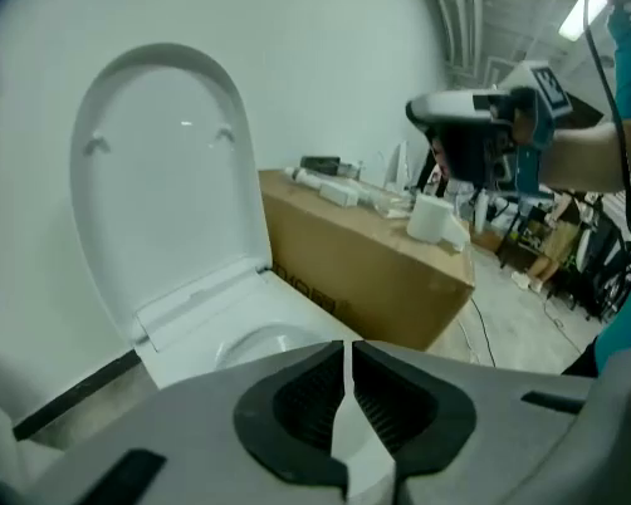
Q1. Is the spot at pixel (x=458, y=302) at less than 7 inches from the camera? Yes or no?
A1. no

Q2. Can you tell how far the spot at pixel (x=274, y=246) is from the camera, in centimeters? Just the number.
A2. 55.3

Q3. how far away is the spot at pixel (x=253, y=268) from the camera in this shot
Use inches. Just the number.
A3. 20.1

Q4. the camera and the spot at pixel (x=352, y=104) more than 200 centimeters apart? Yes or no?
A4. no

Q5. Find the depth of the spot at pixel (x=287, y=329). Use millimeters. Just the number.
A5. 400

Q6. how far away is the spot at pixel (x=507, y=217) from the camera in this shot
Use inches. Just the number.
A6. 78.8

